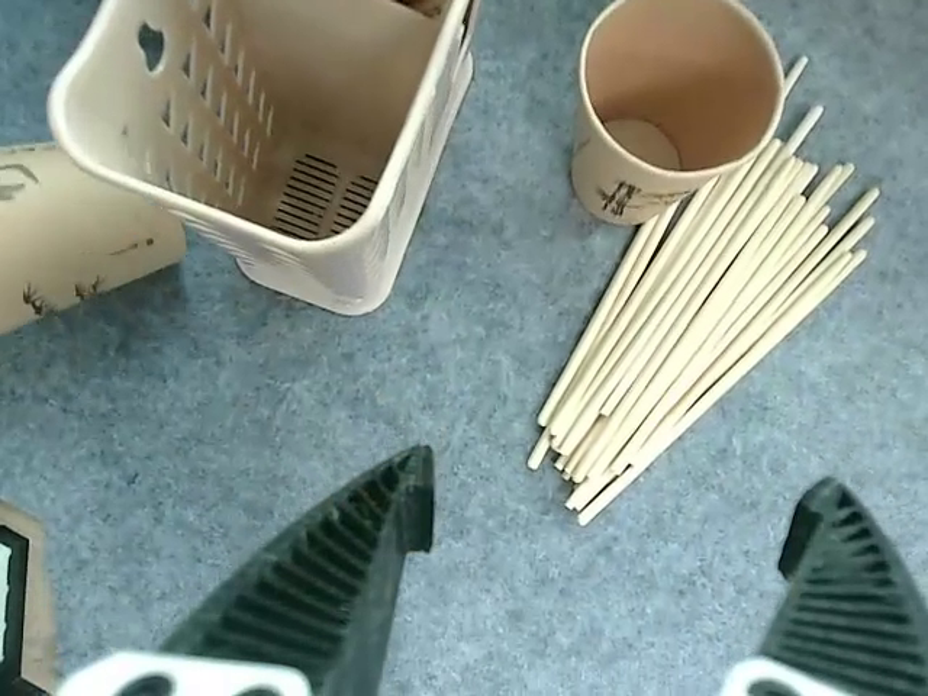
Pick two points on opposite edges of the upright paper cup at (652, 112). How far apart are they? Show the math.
True size ≈ 7.1 cm
Edges: (577, 112), (780, 112)
Apparent size = 780 - 577 = 203 px
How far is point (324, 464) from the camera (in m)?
0.295
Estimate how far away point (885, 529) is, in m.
0.325
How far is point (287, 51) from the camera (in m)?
0.234
